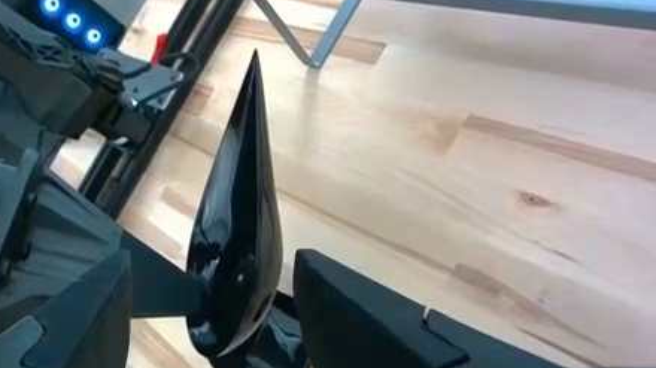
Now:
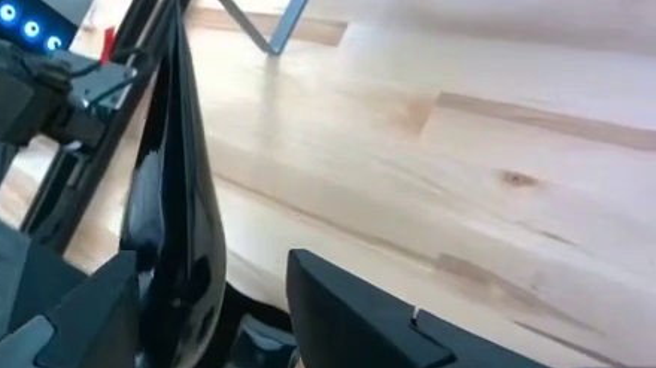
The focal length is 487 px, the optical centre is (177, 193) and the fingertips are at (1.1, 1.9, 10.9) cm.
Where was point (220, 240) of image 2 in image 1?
[278, 238]
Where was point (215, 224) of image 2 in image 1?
[276, 224]
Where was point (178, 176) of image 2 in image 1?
[249, 182]
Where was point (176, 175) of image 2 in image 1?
[248, 181]
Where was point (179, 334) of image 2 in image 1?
[243, 313]
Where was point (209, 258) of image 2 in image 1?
[271, 252]
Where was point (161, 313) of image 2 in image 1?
[224, 295]
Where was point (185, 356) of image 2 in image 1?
[242, 332]
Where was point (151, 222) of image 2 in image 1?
[219, 220]
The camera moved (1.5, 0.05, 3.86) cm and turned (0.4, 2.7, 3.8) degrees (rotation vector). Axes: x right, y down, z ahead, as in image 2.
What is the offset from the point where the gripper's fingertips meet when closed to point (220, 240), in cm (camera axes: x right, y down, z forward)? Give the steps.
Match in image 1: (278, 238)
Lens distortion: small
Corrected for the turn = (278, 238) rotated by (-0.4, -2.7, -3.8) degrees = (257, 235)
Disparity in x = 257 − 220 = 37 px
Pixels from centre = 257 − 177 = 80 px
Depth = (focal length × move right − pixels from centre × move ahead) ÷ disparity = (487 × 1.5 − 80 × 3.86) ÷ 37 = (730.5 − 308.8) ÷ 37 = 421.7 ÷ 37 = 11.4 cm
Right of the camera = (x − centre x) × depth ÷ focal length = (220 − 177) × 11.4 ÷ 487 = 1.0 cm
Down from the camera = (y − centre y) × depth ÷ focal length = (240 − 193) × 11.4 ÷ 487 = 1.1 cm
From the fingertips = (right, down, depth) − fingertips = (1.0, 1.1, 11.4) − (1.1, 1.9, 10.9) = (-0.1, -0.8, 0.5) cm
Between the fingers? maybe
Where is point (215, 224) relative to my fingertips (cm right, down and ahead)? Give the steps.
Match in image 1: (276, 224)
Lens distortion: small
Corrected for the turn = (276, 224) rotated by (-0.4, -2.7, -3.8) degrees = (254, 221)
Disparity in x = 254 − 215 = 39 px
Pixels from centre = 254 − 177 = 77 px
Depth = (focal length × move right − pixels from centre × move ahead) ÷ disparity = (487 × 1.5 − 77 × 3.86) ÷ 39 = (730.5 − 297.22) ÷ 39 = 433.28 ÷ 39 = 11.1 cm
Right of the camera = (x − centre x) × depth ÷ focal length = (215 − 177) × 11.1 ÷ 487 = 0.9 cm
Down from the camera = (y − centre y) × depth ÷ focal length = (224 − 193) × 11.1 ÷ 487 = 0.7 cm
From the fingertips = (right, down, depth) − fingertips = (0.9, 0.7, 11.1) − (1.1, 1.9, 10.9) = (-0.2, -1.2, 0.2) cm
Between the fingers? maybe
